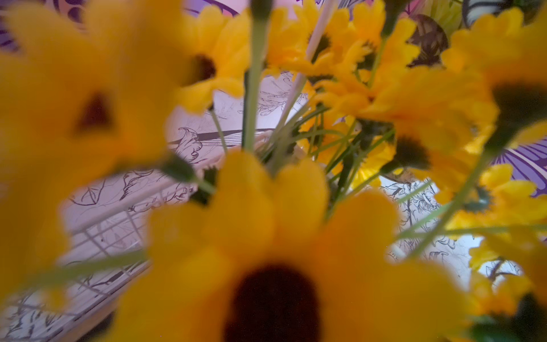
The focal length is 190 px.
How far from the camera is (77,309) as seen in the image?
0.349 feet

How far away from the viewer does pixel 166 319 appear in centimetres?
5.6

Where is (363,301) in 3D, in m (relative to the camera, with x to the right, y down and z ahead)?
(0.028, 0.036, 0.054)

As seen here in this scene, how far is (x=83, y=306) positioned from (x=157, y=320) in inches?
3.71

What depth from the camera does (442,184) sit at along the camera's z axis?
80 millimetres

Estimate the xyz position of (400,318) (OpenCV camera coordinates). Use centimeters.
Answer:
(3.6, 3.7, 5.1)

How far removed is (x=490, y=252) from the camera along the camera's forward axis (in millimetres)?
111

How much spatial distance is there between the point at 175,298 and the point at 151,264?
0.012 metres

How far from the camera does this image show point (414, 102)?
3.06 inches

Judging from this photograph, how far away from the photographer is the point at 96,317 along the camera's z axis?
0.107 m

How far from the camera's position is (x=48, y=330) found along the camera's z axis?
0.099 metres

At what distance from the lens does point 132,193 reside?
0.492 feet

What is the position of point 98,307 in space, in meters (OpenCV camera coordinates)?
(-0.095, 0.075, 0.110)

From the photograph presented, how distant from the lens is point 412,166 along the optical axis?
0.082m
